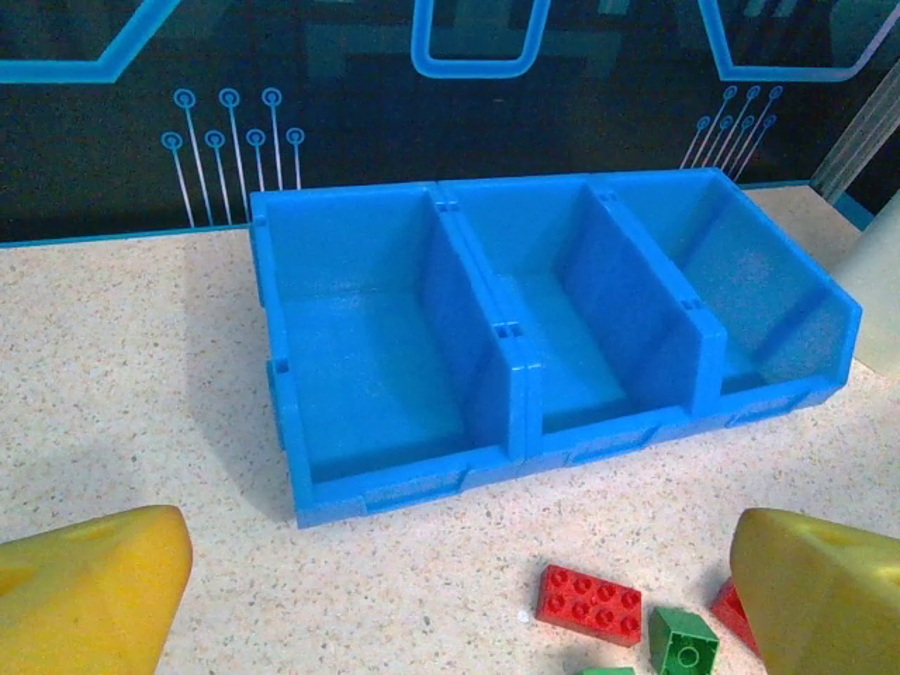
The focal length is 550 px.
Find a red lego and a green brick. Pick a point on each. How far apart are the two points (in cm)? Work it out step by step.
Red lego: at (582, 603), depth ≈ 34.7 cm
Green brick: at (682, 640), depth ≈ 33.8 cm
Offset across the image ≈ 6.3 cm
Depth offset = 34.7 - 33.8 = 0.9 cm
Straight-line distance = sqrt(offset across the image^2 + depth offset^2) = sqrt(6.3^2 + 0.9^2) = 6.4 cm
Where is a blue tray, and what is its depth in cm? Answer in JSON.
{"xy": [473, 333], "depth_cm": 40.1}
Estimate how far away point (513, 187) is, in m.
0.483
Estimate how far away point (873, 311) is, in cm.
53.4
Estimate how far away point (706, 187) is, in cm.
56.3
